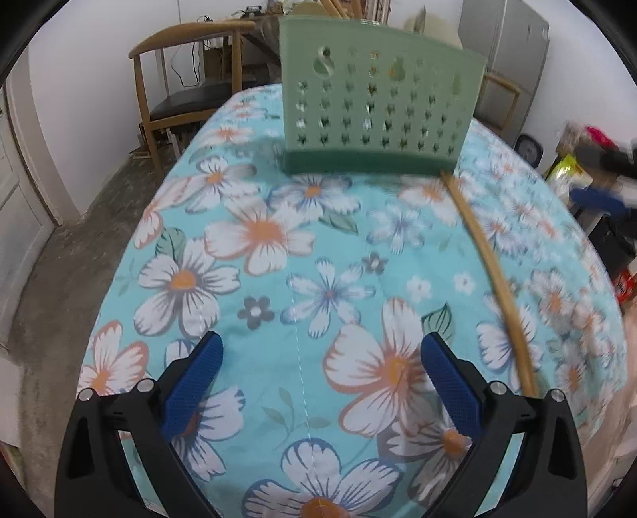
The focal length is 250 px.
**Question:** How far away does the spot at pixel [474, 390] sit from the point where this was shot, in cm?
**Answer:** Approximately 6.1cm.

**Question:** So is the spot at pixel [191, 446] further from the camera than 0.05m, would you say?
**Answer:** Yes.

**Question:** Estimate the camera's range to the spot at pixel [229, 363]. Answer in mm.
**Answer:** Approximately 100mm.

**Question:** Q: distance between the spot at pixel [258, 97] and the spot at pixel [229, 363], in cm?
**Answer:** Approximately 40.1cm.

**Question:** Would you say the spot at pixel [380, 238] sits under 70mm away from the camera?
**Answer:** No.

